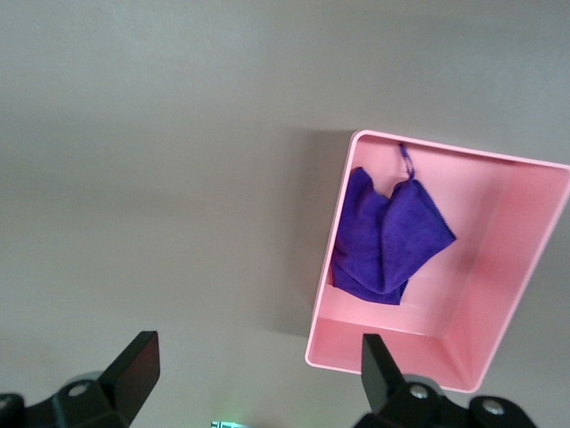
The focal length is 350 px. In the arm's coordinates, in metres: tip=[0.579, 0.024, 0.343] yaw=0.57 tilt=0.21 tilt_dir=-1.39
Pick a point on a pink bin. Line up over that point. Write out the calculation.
Pink bin: at (525, 267)
Spot straight below the gripper: (296, 182)
Gap right in the picture ≈ 0.284 m
Gap up in the picture ≈ -0.083 m
Picture right, in the arm's axes = (cos(yaw), sin(yaw)) = (cos(0.57), sin(0.57)) = (0.842, 0.540)
Picture up, in the arm's axes = (-sin(yaw), cos(yaw)) = (-0.540, 0.842)
Move = gap right · picture right + gap up · picture up = 0.284 · (0.842, 0.540) + (-0.083) · (-0.540, 0.842) = (0.284, 0.083) m
Goal = tip + move = (0.579, 0.024) + (0.284, 0.083) = (0.863, 0.107) m
Distance to move = √(0.284² + 0.083²) = 0.296 m
Lined up before moving (within 0.02 m)? 0.296 ≥ 0.02, so no
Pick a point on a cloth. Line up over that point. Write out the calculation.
Cloth: at (386, 236)
Spot straight below the gripper: (296, 182)
Gap right in the picture ≈ 0.127 m
Gap up in the picture ≈ -0.069 m
Picture right, in the arm's axes = (cos(yaw), sin(yaw)) = (cos(0.57), sin(0.57)) = (0.842, 0.540)
Picture up, in the arm's axes = (-sin(yaw), cos(yaw)) = (-0.540, 0.842)
Move = gap right · picture right + gap up · picture up = 0.127 · (0.842, 0.540) + (-0.069) · (-0.540, 0.842) = (0.144, 0.010) m
Goal = tip + move = (0.579, 0.024) + (0.144, 0.010) = (0.723, 0.034) m
Distance to move = √(0.144² + 0.010²) = 0.144 m
Lined up before moving (within 0.02 m)? 0.144 ≥ 0.02, so no
